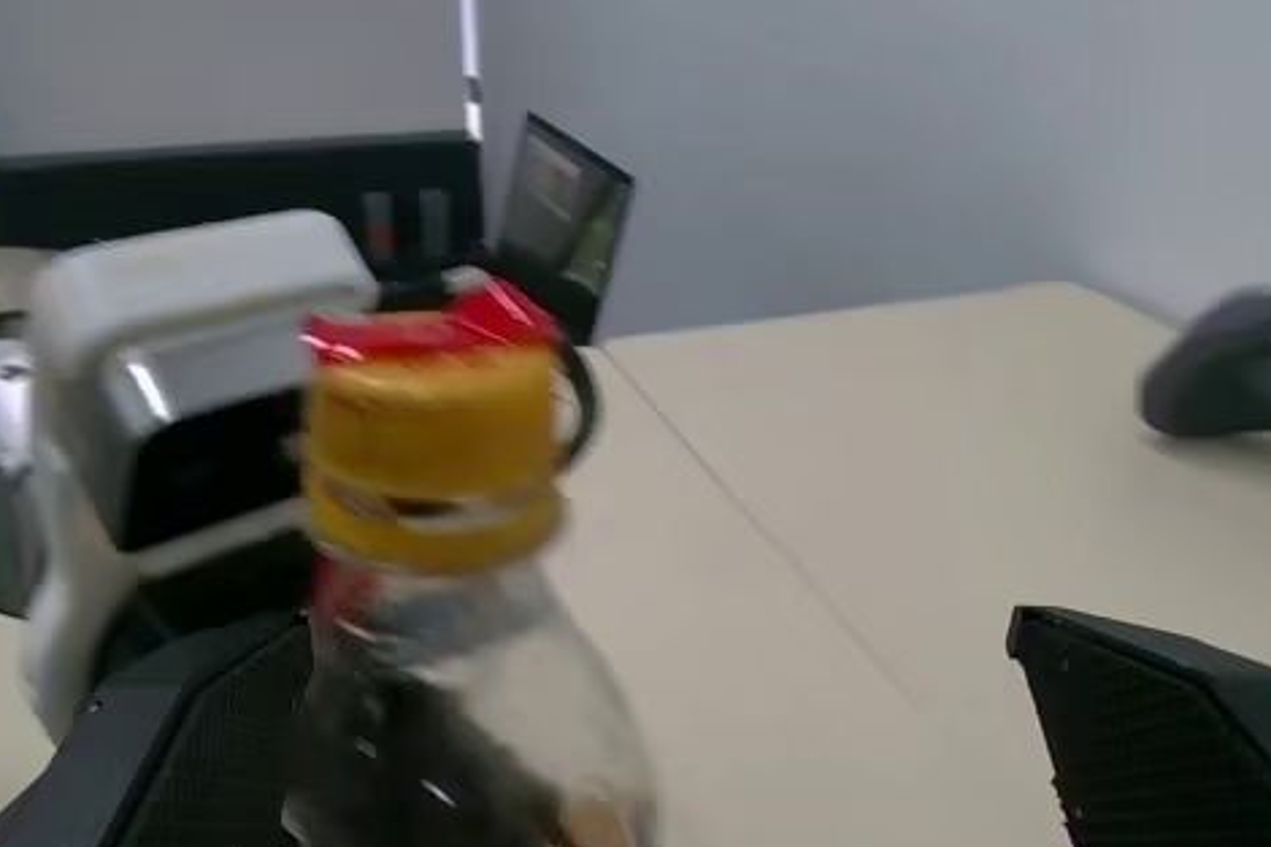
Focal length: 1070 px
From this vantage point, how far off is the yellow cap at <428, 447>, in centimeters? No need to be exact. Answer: 10
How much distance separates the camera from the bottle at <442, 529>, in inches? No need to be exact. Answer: 4
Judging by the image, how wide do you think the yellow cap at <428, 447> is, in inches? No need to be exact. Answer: 1
